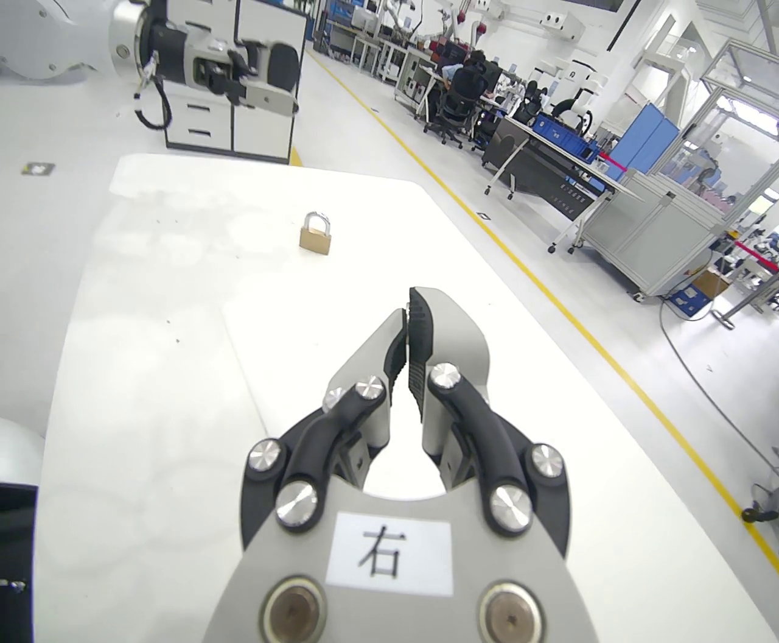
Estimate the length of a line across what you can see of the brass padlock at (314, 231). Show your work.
Real span ≈ 4.4 cm
Edges: (300, 229), (330, 234)
Span in the image = √((330 − 300)² + (234 − 229)²) = 30 px
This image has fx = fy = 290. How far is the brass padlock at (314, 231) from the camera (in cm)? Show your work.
Distance from the camera = focal length × real span ÷ span in the image = 290 × 4.4 ÷ 30 = 42.5 cm
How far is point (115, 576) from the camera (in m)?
0.160
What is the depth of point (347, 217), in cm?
54.0
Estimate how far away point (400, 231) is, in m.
0.555
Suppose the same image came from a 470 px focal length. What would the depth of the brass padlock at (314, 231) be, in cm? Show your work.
Distance from the camera = focal length × real span ÷ span in the image = 470 × 4.4 ÷ 30 = 68.9 cm
